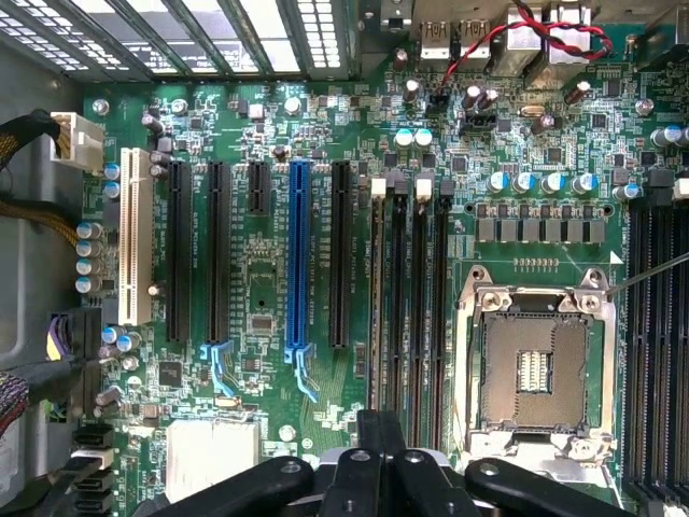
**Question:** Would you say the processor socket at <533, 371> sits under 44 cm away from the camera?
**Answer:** yep

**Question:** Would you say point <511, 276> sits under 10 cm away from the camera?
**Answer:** nope

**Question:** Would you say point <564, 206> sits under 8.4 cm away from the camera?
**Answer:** nope

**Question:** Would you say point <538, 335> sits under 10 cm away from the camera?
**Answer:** nope

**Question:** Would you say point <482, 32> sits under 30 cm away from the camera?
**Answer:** yep

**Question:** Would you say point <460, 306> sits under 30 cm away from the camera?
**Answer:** yep

